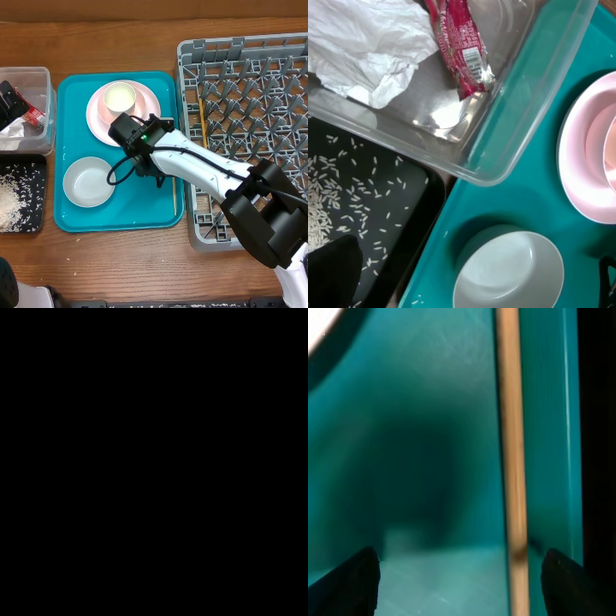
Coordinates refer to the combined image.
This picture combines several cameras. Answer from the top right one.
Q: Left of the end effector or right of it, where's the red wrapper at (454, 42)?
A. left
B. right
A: A
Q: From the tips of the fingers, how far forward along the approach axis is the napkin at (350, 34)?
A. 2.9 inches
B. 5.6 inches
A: B
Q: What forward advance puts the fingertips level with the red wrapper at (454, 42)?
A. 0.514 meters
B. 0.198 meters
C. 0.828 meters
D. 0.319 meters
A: B
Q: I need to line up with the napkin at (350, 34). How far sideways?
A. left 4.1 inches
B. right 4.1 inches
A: A
